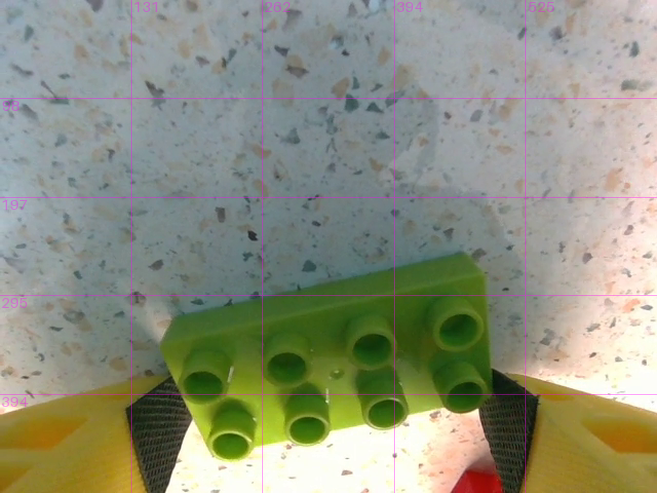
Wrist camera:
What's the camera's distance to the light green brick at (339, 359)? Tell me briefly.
Depth: 0.081 m.
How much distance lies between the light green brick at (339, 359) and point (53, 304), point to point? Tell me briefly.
Close to 0.059 m.
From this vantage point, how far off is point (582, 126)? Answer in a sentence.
It's about 0.073 m away.
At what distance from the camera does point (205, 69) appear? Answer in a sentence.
Point (205, 69) sits about 0.066 m away.
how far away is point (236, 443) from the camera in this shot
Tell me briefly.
0.085 m from the camera.
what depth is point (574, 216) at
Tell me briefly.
Looks like 0.080 m.
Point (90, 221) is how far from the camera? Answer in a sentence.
The camera is 0.075 m from point (90, 221).
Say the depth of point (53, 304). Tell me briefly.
Roughly 0.081 m.
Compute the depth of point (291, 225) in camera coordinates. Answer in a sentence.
The camera is 0.077 m from point (291, 225).
